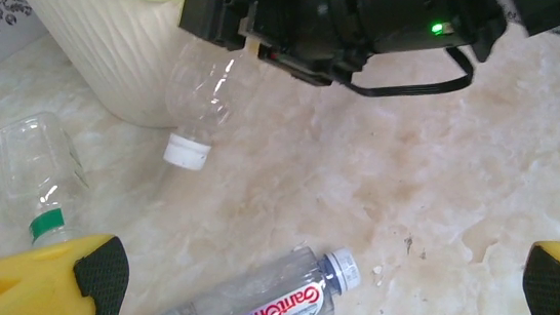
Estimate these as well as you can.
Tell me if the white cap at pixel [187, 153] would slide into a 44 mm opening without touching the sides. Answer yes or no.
yes
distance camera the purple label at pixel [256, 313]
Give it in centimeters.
28.0 cm
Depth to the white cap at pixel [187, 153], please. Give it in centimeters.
30.9 cm
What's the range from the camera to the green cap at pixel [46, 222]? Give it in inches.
13.1 in
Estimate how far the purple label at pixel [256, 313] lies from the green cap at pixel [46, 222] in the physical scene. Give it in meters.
0.197 m
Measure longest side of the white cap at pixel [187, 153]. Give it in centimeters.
3.1 cm
